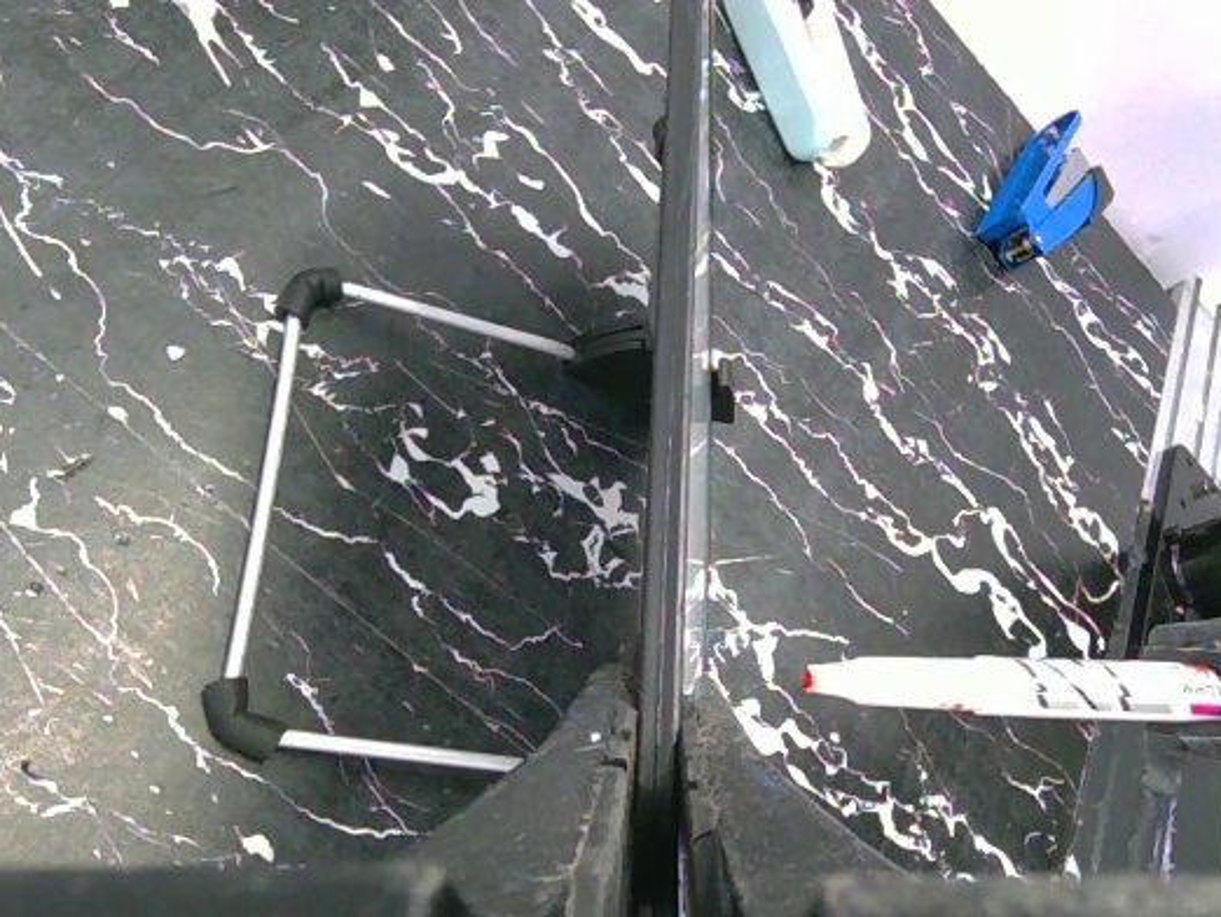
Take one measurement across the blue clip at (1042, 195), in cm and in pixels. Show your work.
Actual size ≈ 5.9 cm
Edge pixels: (1015, 162), (1074, 232)
Size in the image = √((1074 - 1015)² + (232 - 162)²) = 92 px
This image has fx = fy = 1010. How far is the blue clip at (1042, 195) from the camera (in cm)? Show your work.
Depth = focal length × actual size / size in the image = 1010 × 5.9 / 92 = 64.8 cm
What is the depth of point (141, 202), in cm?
30.7
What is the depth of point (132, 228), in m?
0.30
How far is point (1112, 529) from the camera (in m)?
0.59
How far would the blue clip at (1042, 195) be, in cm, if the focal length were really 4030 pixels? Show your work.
Depth = focal length × actual size / size in the image = 4030 × 5.9 / 92 = 258.4 cm
